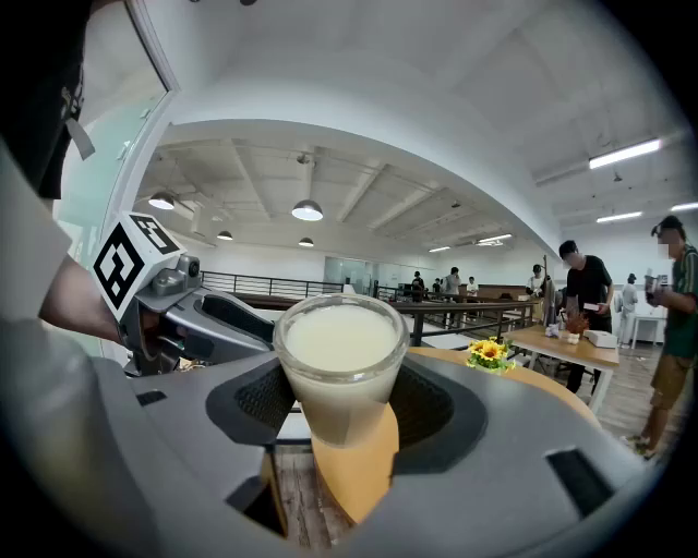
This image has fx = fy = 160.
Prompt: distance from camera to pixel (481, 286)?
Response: 499.5 centimetres.

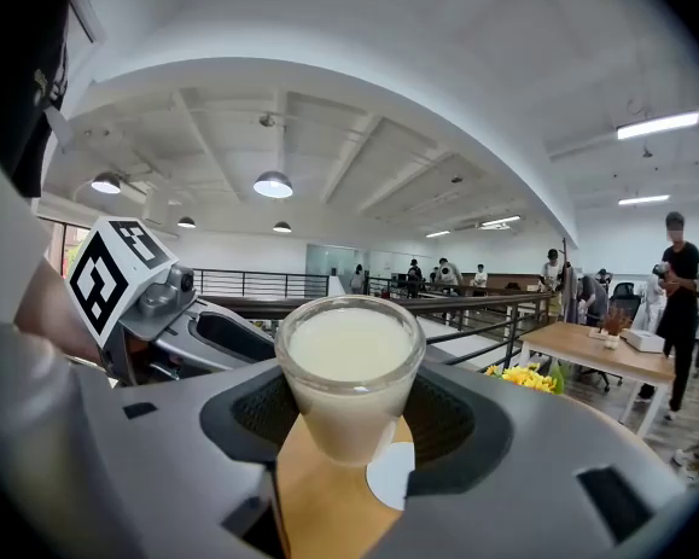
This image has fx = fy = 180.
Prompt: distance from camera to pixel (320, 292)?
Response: 624.0 centimetres.

